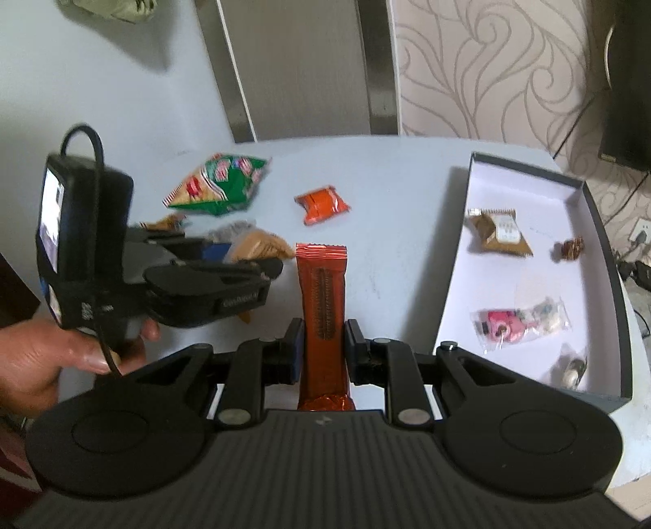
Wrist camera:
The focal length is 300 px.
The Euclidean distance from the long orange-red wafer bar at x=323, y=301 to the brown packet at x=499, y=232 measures 0.224 m.
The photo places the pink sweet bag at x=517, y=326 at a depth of 0.207 m.
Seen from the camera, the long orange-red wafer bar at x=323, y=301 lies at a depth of 0.123 m.
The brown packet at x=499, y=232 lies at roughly 0.261 m from the camera.
